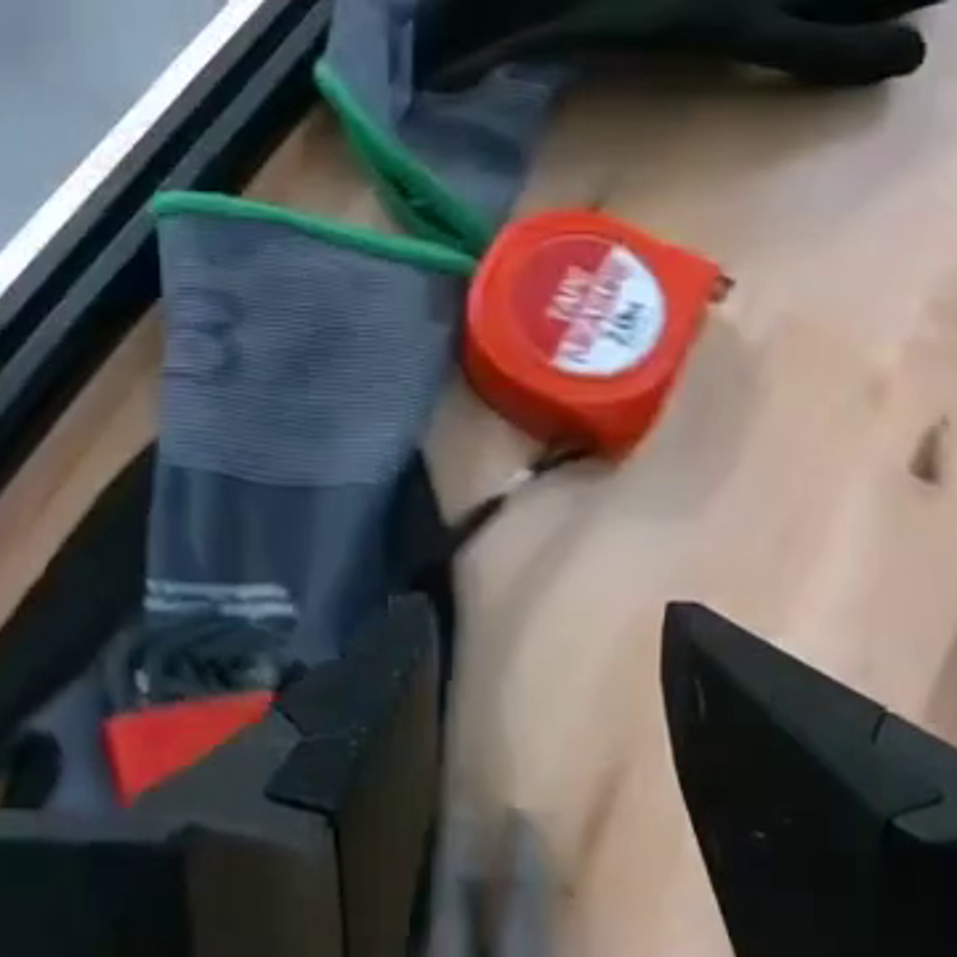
If a sideways scanning beam hits the orange tape measure at (591, 325) after the grey glove at (275, 373), is it travelling toward the right or left?
=> right
Taking x as the pixel column, increasing rightward, which object would argmax over x return: the grey glove at (275, 373) or the orange tape measure at (591, 325)?
=> the orange tape measure
